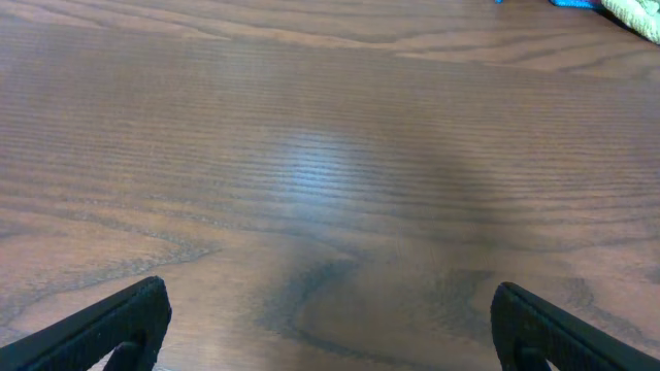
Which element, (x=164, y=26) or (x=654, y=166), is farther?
(x=164, y=26)

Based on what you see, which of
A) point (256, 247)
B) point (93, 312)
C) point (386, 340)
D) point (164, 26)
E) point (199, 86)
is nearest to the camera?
point (93, 312)

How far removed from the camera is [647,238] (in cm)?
20.8

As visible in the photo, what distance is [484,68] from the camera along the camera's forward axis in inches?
11.00

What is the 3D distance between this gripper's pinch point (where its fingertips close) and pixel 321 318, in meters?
0.086

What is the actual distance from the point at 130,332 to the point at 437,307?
0.150 meters

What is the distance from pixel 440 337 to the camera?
0.565 feet

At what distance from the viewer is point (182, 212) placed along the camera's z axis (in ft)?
0.652

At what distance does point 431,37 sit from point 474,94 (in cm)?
7.2

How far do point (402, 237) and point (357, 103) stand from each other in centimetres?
10.8

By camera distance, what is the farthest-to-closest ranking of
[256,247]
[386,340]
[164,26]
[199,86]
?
[164,26], [199,86], [256,247], [386,340]

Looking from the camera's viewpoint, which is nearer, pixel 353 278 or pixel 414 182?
pixel 353 278

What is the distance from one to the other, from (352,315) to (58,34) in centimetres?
31.6

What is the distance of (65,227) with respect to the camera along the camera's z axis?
0.623 feet

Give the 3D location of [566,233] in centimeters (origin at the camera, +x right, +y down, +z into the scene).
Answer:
(14.9, 3.1, 20.7)

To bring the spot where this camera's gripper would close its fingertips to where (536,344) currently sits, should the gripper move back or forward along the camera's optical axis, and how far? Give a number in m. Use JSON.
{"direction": "back", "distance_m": 0.018}

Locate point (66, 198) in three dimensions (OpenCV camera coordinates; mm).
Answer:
(-156, 9, 199)

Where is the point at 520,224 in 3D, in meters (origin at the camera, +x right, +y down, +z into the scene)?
(0.121, 0.025, 0.208)

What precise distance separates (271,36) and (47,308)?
24.1 cm

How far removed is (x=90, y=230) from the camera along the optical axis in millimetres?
190

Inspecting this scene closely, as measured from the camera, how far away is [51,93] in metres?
0.239

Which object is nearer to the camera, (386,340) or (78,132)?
(386,340)

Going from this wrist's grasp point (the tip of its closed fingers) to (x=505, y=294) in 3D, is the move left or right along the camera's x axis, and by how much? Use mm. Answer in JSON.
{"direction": "right", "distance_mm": 49}

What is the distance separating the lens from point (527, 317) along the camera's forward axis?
0.080 metres

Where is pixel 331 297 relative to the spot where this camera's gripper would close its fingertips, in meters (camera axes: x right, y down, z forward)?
(0.003, 0.026, 0.085)

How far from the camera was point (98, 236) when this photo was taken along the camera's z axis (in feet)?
0.618

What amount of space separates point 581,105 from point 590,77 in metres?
0.039
